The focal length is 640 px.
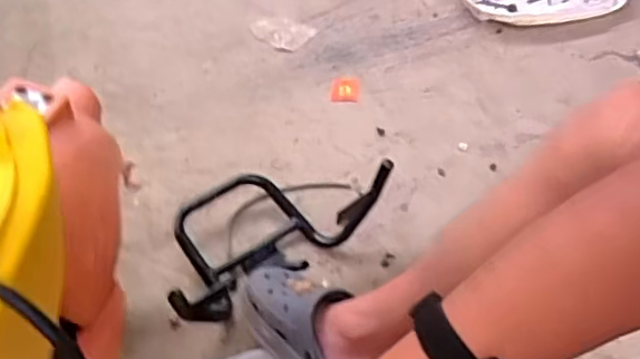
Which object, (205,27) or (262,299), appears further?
(205,27)

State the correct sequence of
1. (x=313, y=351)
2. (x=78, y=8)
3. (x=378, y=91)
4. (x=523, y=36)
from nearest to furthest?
1. (x=313, y=351)
2. (x=378, y=91)
3. (x=523, y=36)
4. (x=78, y=8)

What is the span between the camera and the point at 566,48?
1266 mm

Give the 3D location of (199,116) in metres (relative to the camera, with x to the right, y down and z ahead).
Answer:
(-0.216, -0.112, 1.136)

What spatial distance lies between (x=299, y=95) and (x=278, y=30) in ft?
0.712

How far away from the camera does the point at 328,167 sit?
3.391 feet

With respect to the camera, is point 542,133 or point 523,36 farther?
point 523,36

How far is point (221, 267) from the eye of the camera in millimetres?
879

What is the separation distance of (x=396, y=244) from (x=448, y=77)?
0.421 metres

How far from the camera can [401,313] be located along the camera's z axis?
0.624 metres

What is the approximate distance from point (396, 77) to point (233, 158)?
364 mm

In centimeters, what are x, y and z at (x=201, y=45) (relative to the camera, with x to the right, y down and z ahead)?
(-24.3, -27.5, 130.8)

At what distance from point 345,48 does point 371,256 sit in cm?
53.3

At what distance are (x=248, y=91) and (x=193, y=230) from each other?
1.178 ft

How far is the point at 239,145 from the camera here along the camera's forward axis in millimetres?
1077

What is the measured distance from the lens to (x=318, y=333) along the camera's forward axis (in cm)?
69.1

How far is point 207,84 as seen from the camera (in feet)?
3.982

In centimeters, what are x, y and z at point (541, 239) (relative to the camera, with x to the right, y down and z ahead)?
(11.4, 3.1, 32.8)

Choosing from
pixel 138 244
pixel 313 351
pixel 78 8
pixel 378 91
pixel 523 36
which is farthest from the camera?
pixel 78 8

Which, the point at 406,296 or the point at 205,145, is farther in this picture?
the point at 205,145

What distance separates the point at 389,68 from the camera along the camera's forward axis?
123.5cm

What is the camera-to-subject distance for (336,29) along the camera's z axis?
1333mm

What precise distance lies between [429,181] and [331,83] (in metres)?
0.305
